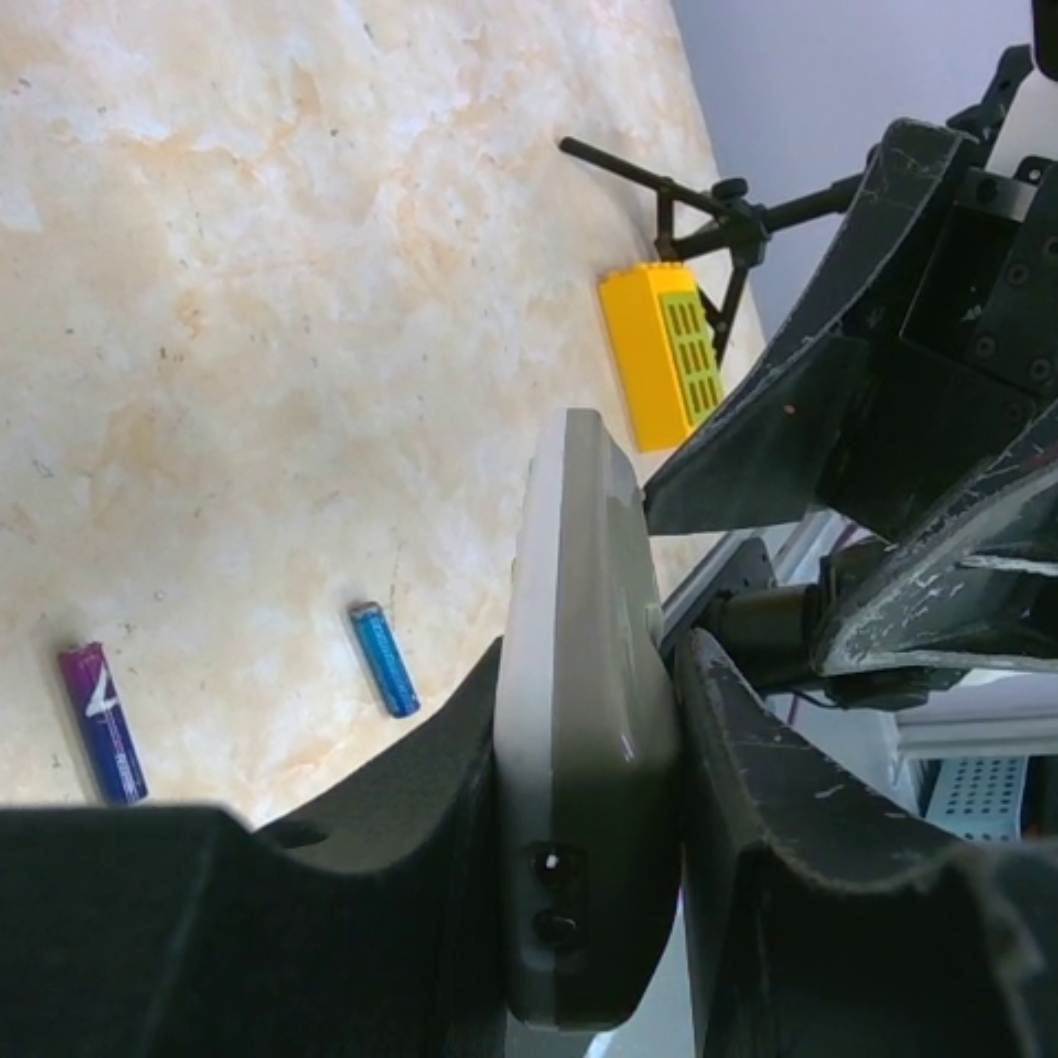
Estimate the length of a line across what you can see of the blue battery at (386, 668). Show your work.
True size ≈ 4.3 cm
Opposite edges: (361, 604), (405, 714)
Size in the image = √((405 - 361)² + (714 - 604)²) = 118 px
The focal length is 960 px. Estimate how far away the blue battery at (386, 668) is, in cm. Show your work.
Depth = focal length × true size / size in the image = 960 × 4.3 / 118 = 35.0 cm
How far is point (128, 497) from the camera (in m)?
0.268
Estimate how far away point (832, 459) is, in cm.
24.9
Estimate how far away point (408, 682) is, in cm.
34.1
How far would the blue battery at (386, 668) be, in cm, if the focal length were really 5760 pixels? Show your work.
Depth = focal length × true size / size in the image = 5760 × 4.3 / 118 = 209.9 cm
